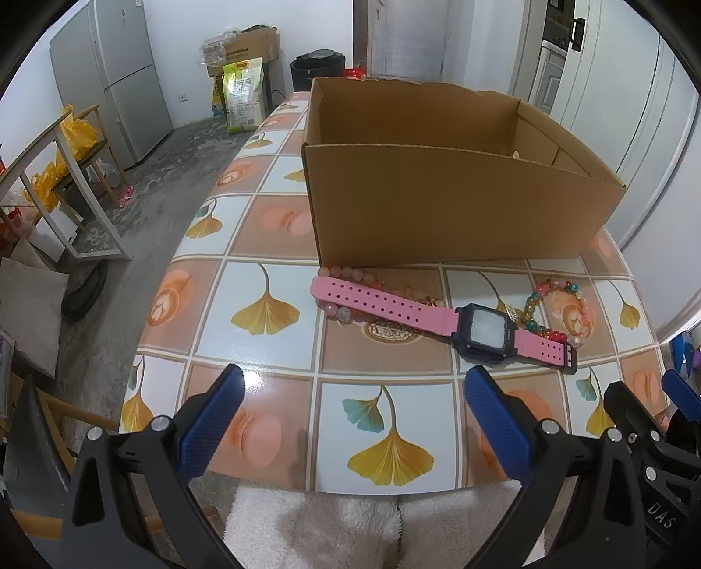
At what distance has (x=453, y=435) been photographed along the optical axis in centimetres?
15.4

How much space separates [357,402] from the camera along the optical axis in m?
0.169

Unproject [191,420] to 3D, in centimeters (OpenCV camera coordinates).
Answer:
(-5.0, 3.9, 6.6)

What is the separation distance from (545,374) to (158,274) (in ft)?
3.746

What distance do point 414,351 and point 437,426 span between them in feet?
0.186

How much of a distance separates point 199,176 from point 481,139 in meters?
1.428

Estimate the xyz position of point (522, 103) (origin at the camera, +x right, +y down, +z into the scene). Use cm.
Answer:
(23.7, -26.7, 24.5)

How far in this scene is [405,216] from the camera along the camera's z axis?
17.9 cm

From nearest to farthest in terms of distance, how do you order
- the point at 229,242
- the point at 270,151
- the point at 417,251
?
the point at 417,251, the point at 229,242, the point at 270,151

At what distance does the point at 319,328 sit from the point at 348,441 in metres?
0.084

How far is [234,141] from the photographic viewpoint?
141.7cm

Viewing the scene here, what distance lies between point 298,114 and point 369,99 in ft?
0.787

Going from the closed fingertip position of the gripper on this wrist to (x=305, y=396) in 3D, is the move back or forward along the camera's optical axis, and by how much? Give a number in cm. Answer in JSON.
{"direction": "forward", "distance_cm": 4.0}

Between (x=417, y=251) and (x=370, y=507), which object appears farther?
(x=417, y=251)

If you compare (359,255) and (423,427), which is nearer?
(423,427)

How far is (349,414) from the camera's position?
0.540ft

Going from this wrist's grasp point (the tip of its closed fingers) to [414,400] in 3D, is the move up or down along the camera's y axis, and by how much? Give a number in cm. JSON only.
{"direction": "down", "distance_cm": 3.6}

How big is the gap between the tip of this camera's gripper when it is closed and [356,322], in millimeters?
73

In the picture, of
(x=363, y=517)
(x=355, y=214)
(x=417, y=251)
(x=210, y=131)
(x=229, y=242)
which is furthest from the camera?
(x=210, y=131)

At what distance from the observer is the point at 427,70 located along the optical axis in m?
2.110

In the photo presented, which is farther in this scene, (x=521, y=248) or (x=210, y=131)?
(x=210, y=131)

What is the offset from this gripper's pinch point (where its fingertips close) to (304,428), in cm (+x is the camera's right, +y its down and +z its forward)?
(-3.0, 5.2, 2.8)

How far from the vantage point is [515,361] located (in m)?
0.180

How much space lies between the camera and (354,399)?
17.0 centimetres

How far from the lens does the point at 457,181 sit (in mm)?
149

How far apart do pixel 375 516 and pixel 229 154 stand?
1.701 m

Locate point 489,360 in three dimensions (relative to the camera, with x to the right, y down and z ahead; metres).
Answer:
(0.100, 0.047, 0.174)
